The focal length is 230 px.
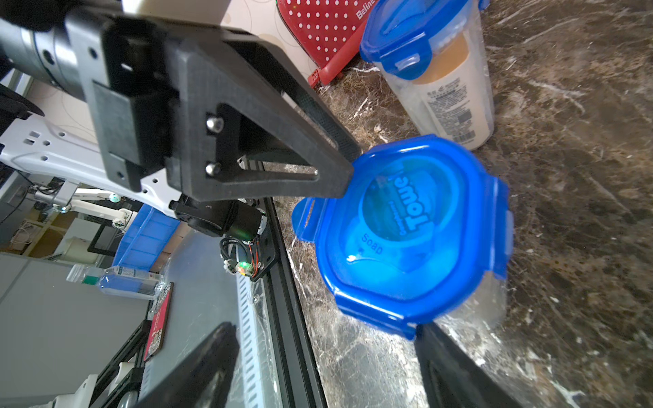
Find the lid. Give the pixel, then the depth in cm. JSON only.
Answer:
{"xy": [406, 225], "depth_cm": 10.1}

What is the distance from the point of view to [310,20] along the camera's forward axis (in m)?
0.418

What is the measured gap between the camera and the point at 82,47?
79mm

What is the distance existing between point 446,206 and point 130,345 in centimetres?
87.2

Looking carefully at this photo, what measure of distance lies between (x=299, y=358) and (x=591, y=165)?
13.14 inches

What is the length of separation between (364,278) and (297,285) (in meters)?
0.253

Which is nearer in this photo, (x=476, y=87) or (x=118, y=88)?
(x=118, y=88)

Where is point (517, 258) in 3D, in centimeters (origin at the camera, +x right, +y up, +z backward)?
(15.6, -4.3, -18.6)

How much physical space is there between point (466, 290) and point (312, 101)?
0.368 feet

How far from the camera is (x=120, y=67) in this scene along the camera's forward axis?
83 millimetres

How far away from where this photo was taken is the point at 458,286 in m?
0.081

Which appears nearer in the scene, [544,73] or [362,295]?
[362,295]

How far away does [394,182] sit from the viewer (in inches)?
4.51

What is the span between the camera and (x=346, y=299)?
0.334ft

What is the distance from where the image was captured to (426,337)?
8.5 centimetres

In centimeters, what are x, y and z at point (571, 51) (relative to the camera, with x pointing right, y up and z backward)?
(23.6, 13.5, -21.9)

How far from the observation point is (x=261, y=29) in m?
0.535

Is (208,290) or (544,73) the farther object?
(208,290)
